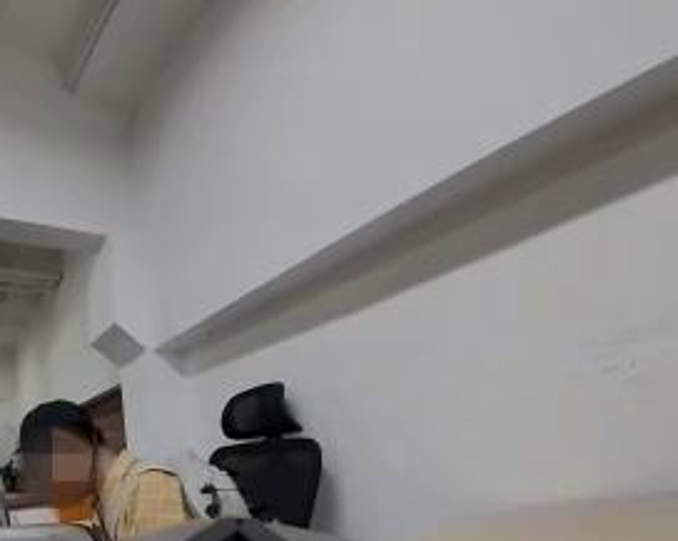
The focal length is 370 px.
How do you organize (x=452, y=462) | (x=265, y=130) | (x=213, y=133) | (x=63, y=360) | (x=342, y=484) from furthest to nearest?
1. (x=63, y=360)
2. (x=213, y=133)
3. (x=265, y=130)
4. (x=342, y=484)
5. (x=452, y=462)

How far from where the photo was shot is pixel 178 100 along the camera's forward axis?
5.635ft

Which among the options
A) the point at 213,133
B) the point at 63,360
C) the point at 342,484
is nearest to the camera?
the point at 342,484

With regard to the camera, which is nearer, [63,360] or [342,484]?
[342,484]

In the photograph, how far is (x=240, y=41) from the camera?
4.734 feet

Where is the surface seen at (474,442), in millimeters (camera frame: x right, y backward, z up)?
(339, -845, -395)

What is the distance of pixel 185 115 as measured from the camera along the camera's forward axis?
1633mm

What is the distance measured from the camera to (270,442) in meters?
1.137

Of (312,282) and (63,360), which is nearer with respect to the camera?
(312,282)

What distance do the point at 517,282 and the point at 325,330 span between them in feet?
1.860

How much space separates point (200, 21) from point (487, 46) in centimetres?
157.9

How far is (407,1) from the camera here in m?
0.965

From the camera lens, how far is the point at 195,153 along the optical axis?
152.5cm

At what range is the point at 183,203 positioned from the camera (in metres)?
1.526

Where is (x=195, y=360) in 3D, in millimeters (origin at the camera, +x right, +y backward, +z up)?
(-639, -1563, -405)

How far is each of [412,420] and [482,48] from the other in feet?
2.973

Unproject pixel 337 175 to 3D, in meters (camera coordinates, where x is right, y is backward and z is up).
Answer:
(0.001, -1.030, 0.257)

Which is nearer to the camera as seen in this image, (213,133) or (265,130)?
(265,130)

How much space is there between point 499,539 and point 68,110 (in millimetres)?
2622

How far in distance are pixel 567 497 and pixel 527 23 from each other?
1005 mm

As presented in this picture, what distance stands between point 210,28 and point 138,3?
1.415ft

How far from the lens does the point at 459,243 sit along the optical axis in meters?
0.948

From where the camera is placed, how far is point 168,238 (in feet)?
5.147
